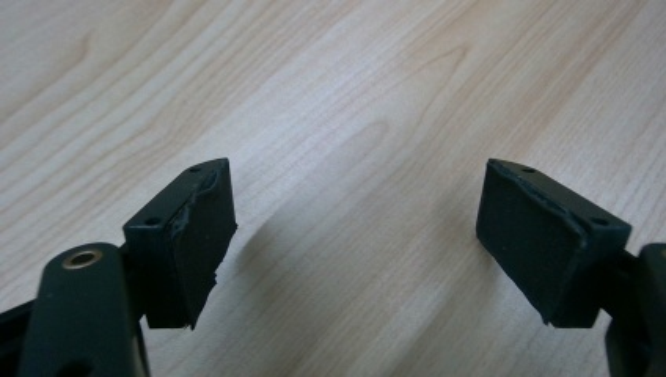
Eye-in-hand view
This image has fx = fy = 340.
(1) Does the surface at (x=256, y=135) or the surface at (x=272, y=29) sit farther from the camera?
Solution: the surface at (x=272, y=29)
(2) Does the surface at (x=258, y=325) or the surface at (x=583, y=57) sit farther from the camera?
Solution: the surface at (x=583, y=57)
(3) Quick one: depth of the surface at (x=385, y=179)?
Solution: 115 millimeters
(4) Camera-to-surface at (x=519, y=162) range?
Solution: 114 millimeters
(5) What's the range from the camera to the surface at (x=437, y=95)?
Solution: 128 millimeters
